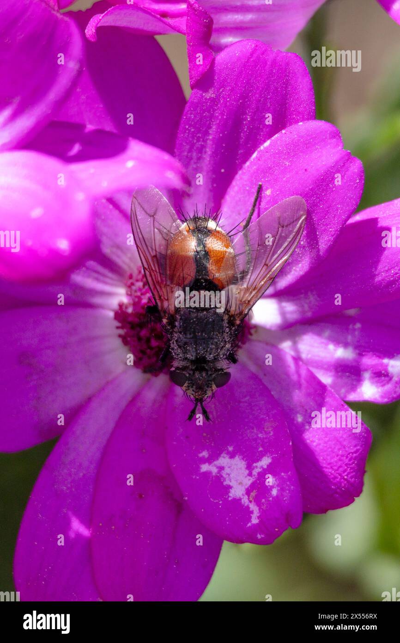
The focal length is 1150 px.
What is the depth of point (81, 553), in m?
0.069
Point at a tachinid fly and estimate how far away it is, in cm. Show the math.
Position in the image: (208, 280)
Edge pixels: (189, 419), (260, 184)
Apparent size = √((260 - 189)² + (419 - 184)²) = 245 px
Physical size ≈ 1.5 cm
Distance = focal length · physical size / apparent size = 1150 · 1.5 / 245 = 7.0 cm
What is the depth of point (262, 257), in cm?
6.8
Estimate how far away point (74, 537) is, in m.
0.069
